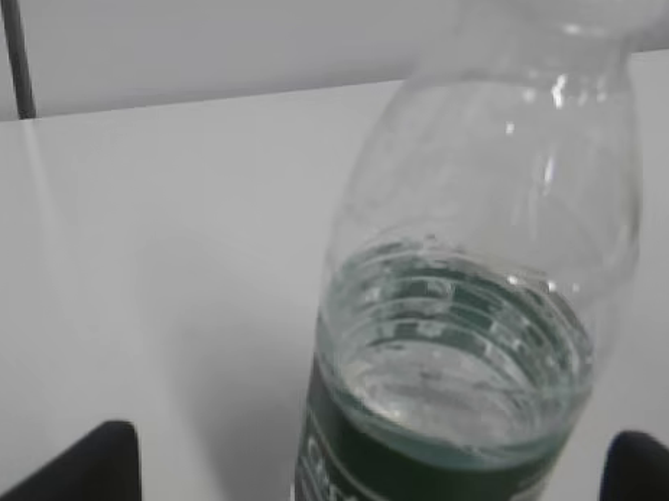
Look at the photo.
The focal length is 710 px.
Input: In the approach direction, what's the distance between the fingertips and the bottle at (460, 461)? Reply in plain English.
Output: In the gripper's forward direction, the gap from the tips to the bottle at (460, 461) measures 6 mm.
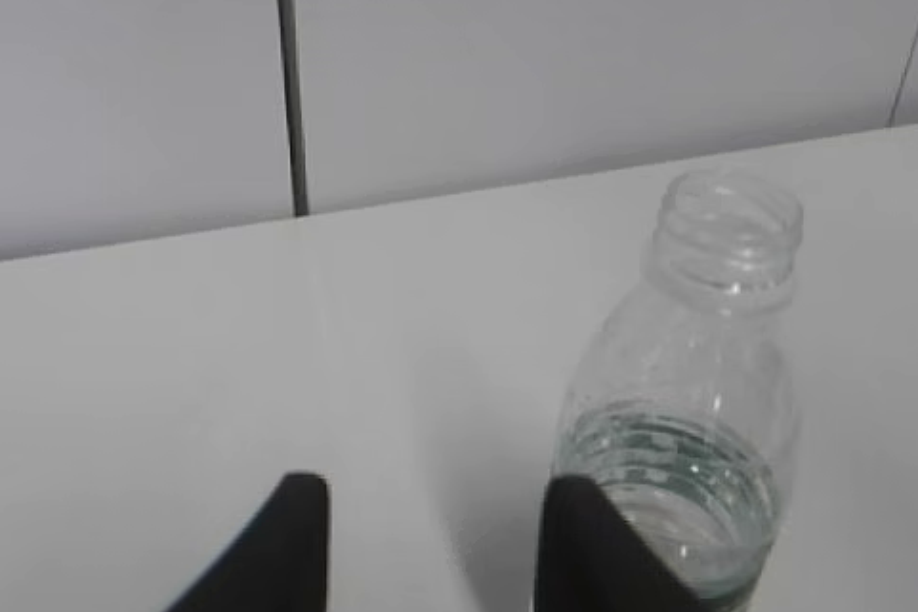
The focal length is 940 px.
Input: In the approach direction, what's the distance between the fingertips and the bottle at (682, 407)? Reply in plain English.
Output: In the gripper's forward direction, the gap from the tips to the bottle at (682, 407) measures 88 mm.
